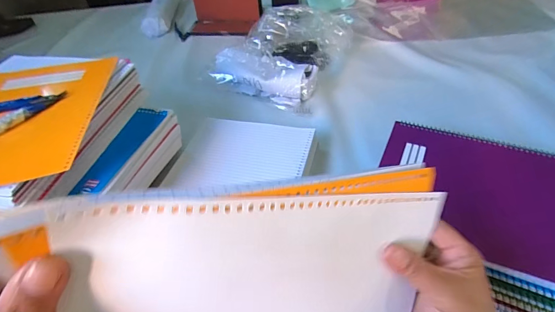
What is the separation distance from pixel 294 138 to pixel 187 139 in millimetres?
181

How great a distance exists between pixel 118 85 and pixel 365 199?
390 millimetres

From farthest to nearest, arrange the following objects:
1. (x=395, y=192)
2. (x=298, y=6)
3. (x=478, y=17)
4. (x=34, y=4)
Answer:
(x=34, y=4) > (x=478, y=17) > (x=298, y=6) > (x=395, y=192)

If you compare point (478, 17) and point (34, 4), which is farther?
point (34, 4)

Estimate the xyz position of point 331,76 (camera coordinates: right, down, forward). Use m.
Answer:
(0.121, -0.176, 0.705)

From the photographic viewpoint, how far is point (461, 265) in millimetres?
237

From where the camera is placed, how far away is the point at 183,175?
0.476 meters

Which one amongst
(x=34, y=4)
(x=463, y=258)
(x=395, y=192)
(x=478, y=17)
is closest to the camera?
(x=395, y=192)

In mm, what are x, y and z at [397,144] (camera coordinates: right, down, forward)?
(174, -16, 459)

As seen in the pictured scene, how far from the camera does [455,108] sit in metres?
0.615

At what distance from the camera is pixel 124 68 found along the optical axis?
18.54 inches

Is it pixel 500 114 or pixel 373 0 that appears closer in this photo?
pixel 500 114

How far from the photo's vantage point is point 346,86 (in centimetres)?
68.2

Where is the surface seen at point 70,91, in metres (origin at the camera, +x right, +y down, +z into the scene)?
(-0.274, -0.086, 0.419)

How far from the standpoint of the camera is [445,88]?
0.663 meters

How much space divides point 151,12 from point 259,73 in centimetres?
48.8

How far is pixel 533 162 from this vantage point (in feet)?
1.271

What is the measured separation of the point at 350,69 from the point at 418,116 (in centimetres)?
19.9

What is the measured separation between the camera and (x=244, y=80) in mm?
664

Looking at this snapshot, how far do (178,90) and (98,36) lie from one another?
0.535 metres

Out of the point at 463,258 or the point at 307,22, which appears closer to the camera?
the point at 463,258

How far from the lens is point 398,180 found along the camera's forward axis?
0.721ft

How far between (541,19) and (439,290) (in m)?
0.964
